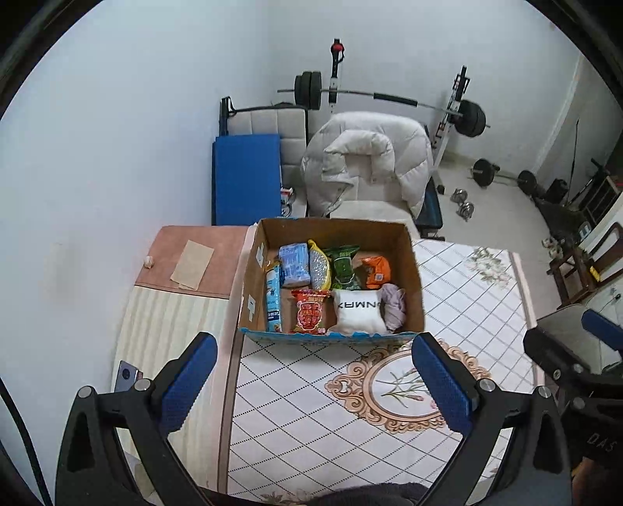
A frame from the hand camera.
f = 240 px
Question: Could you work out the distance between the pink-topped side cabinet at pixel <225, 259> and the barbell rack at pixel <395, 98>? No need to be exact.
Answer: 163 cm

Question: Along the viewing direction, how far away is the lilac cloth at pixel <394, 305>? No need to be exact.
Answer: 47 cm

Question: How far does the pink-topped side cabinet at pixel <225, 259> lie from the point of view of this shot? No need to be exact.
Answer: 59 cm

